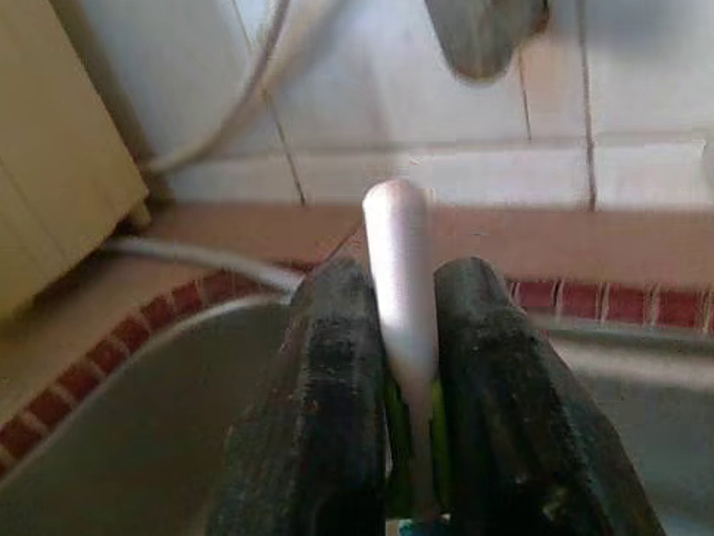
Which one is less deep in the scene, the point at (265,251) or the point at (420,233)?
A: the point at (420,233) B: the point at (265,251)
A: the point at (420,233)

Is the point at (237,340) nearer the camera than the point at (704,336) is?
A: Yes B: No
B: No

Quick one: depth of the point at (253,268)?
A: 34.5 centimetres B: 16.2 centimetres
A: 34.5 centimetres

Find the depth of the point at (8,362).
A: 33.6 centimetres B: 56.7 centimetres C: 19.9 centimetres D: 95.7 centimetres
A: 33.6 centimetres

